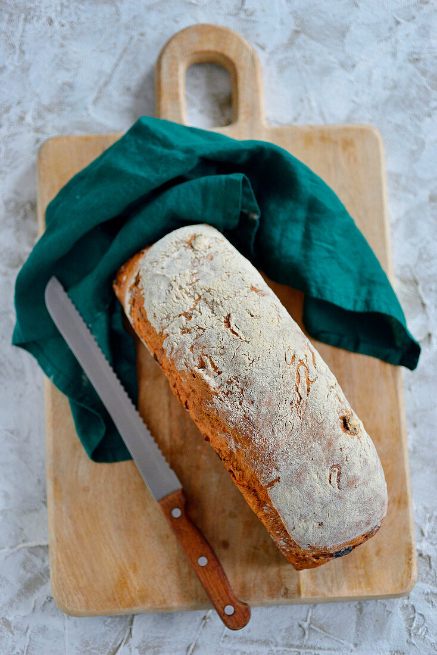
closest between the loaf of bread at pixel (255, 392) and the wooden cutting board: the loaf of bread
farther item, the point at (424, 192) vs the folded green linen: the point at (424, 192)
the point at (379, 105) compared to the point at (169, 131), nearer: the point at (169, 131)
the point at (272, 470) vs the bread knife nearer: the point at (272, 470)
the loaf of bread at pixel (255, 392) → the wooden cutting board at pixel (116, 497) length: 18.4 cm
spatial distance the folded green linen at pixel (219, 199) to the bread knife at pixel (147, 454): 22.1 cm
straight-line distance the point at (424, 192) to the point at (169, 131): 25.6 cm
